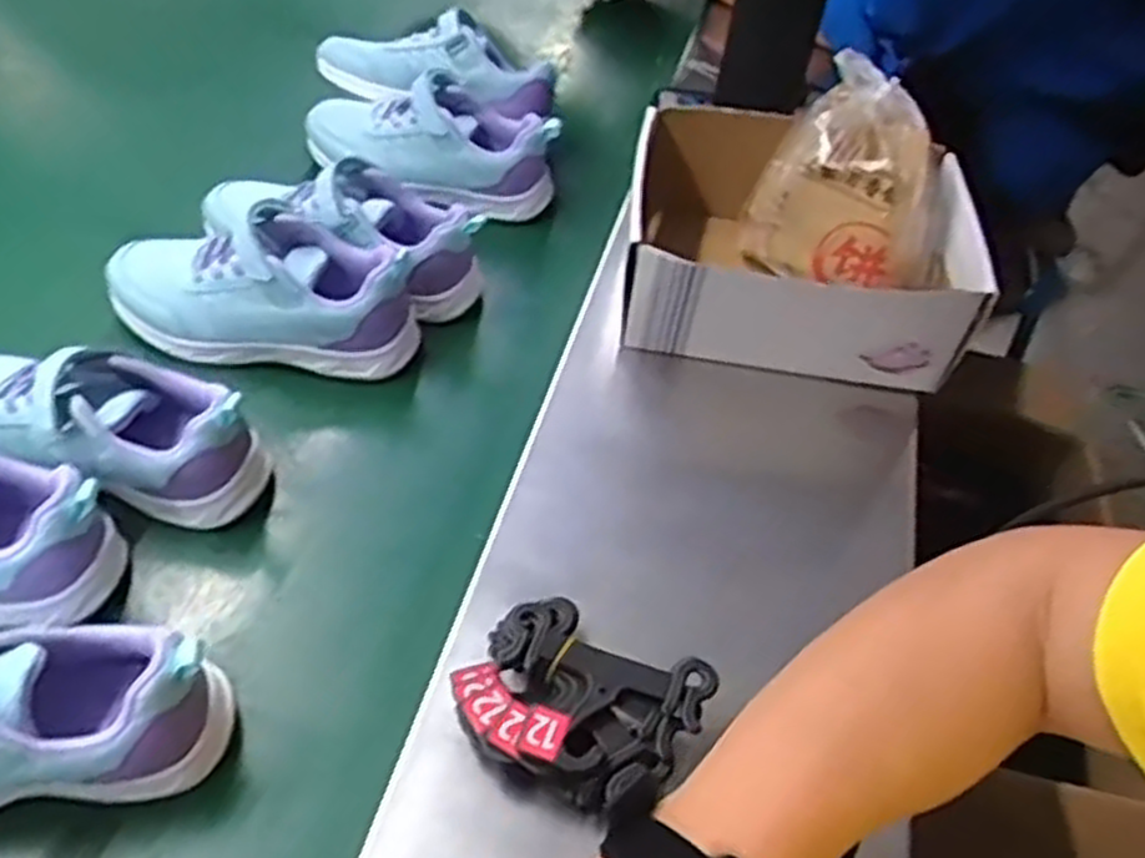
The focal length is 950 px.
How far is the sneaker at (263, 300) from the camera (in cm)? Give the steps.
Edge pixels: (104, 270), (412, 304)
Physical span across the line of sight ~ 20.5 cm
Apparent span = sqrt((412 - 104)**2 + (304 - 270)**2) = 310 px
Distance = focal length * physical span / apparent span = 950 * 20.5 / 310 = 62.8 cm
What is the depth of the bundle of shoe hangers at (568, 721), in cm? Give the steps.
Edge pixels: (452, 671), (668, 779)
Physical span across the line of sight ~ 11.5 cm
Apparent span = sqrt((668 - 452)**2 + (779 - 671)**2) = 241 px
Distance = focal length * physical span / apparent span = 950 * 11.5 / 241 = 45.3 cm
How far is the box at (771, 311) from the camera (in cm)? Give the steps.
Edge pixels: (629, 224), (996, 283)
Physical span across the line of sight ~ 26.7 cm
Apparent span = sqrt((996 - 629)**2 + (283 - 224)**2) = 372 px
Distance = focal length * physical span / apparent span = 950 * 26.7 / 372 = 68.2 cm
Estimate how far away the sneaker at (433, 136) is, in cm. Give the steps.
Edge pixels: (309, 110), (554, 186)
Physical span across the line of sight ~ 20.9 cm
Apparent span = sqrt((554 - 309)**2 + (186 - 110)**2) = 257 px
Distance = focal length * physical span / apparent span = 950 * 20.9 / 257 = 77.3 cm
